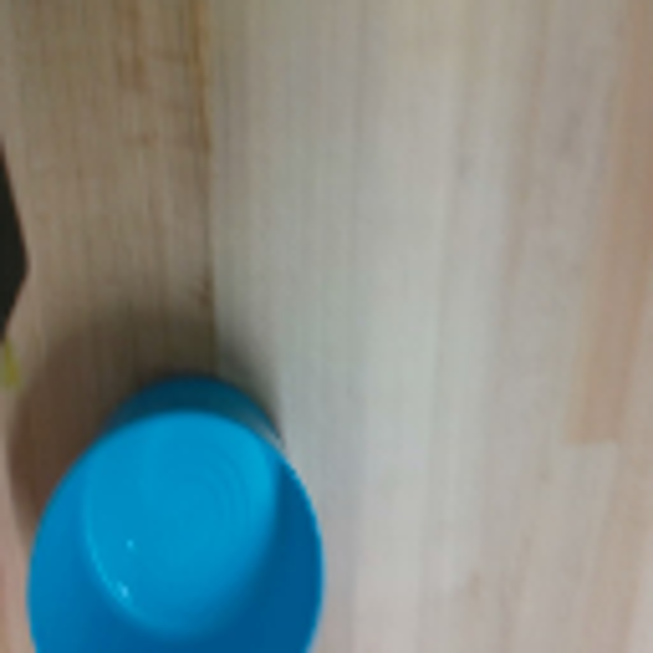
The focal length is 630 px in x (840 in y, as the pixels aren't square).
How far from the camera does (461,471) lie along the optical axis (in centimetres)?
32.3

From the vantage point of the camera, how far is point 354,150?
0.278 meters

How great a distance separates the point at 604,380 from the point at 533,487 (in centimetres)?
5.4

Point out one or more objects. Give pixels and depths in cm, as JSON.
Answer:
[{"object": "blue bowl", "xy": [181, 528], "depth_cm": 31.1}]

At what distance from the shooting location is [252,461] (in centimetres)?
30.6

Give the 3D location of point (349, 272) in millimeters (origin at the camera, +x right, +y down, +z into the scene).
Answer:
(10, -18, 293)

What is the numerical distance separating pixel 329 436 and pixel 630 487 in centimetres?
16.0

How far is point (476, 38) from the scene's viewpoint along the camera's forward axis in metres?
0.271

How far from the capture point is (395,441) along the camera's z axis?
0.317m

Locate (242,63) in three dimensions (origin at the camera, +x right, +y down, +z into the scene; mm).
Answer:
(-36, -82, 264)

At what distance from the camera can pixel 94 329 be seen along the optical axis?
0.288 m

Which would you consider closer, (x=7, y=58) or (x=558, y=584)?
(x=7, y=58)

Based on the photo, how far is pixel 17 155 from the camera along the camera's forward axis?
0.264 meters

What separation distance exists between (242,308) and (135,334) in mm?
50

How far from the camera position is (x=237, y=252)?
0.286 meters

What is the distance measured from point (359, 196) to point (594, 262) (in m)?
0.114
